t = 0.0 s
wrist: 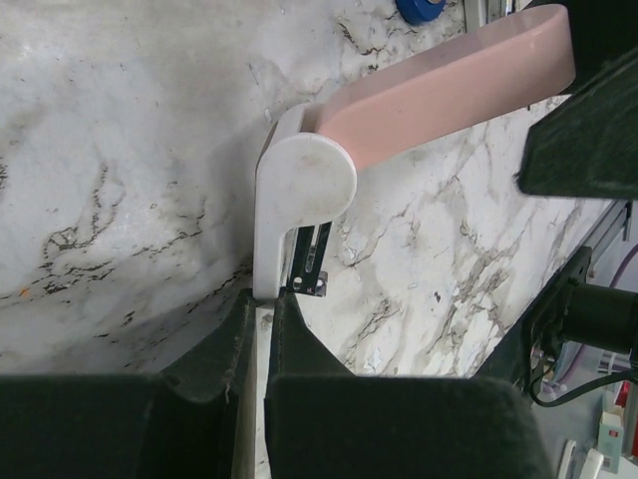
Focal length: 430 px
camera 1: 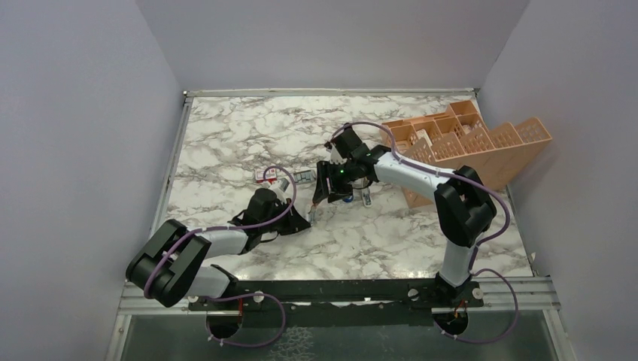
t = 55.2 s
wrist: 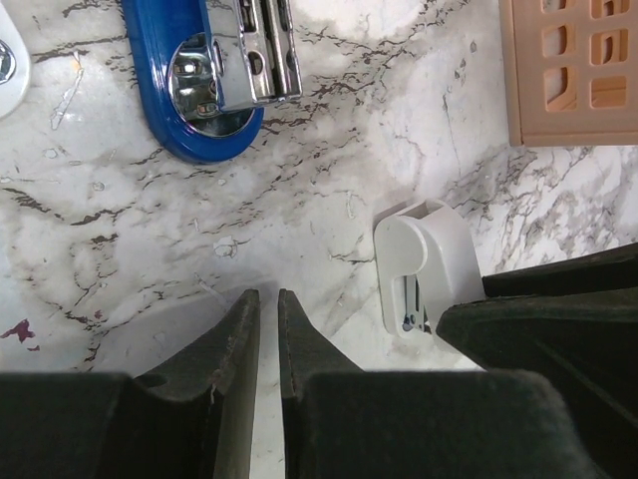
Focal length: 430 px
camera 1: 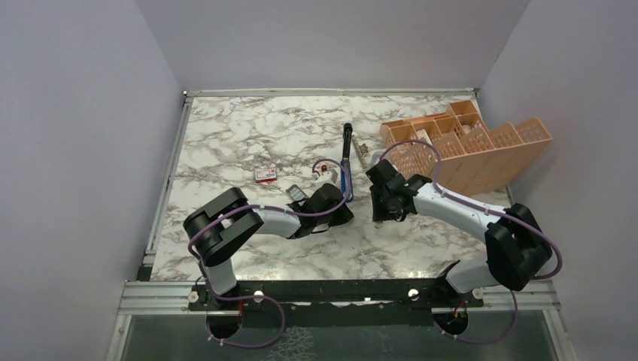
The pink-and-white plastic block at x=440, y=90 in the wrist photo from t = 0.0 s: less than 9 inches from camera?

Yep

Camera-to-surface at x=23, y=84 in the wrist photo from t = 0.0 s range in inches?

3.7

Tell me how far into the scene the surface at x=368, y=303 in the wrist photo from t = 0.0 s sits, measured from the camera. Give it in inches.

8.4

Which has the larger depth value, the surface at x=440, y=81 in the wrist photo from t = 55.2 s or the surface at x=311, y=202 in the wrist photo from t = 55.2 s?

surface at x=440, y=81 in the wrist photo from t = 55.2 s

